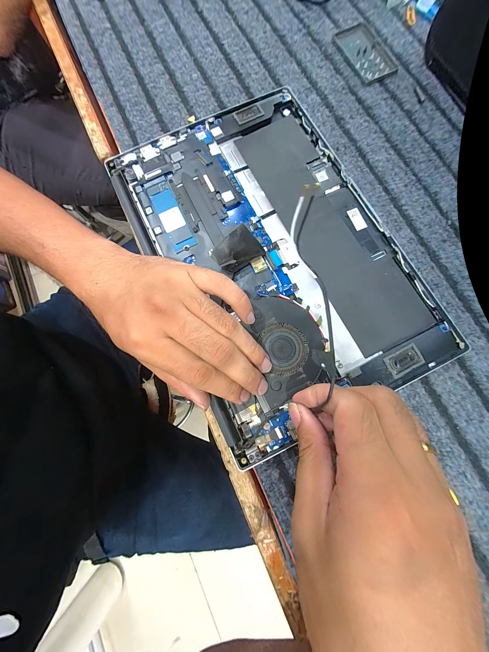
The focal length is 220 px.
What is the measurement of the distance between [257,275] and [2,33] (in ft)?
1.608

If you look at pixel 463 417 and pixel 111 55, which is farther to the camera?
pixel 111 55

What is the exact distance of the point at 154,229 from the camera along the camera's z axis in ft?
0.697

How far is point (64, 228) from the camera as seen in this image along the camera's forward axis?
0.622ft

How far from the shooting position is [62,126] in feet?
1.582

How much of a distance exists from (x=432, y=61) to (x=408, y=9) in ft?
0.323

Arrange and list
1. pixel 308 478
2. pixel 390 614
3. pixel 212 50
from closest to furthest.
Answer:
1. pixel 390 614
2. pixel 308 478
3. pixel 212 50

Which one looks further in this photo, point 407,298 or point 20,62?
point 20,62

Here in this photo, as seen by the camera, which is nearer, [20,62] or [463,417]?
[463,417]

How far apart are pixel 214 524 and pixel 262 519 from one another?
26.4 cm

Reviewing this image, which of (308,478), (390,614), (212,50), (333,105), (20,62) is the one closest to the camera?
(390,614)

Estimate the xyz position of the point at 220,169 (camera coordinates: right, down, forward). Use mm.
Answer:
(-24, -158, 224)

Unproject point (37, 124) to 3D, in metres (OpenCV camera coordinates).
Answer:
(-0.452, -0.439, 0.483)

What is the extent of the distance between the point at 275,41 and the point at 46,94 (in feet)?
1.994

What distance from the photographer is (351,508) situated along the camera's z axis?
3.43 inches

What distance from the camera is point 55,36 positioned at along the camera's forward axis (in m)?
0.291

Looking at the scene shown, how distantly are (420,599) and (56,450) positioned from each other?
11.97 inches

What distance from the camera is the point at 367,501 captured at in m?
0.085

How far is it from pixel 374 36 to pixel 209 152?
10.06 inches

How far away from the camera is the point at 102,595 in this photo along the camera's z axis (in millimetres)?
750

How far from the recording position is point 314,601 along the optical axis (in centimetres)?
8.9

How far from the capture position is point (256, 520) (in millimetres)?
178

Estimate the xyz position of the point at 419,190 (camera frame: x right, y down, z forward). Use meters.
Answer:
(0.177, -0.137, 0.225)
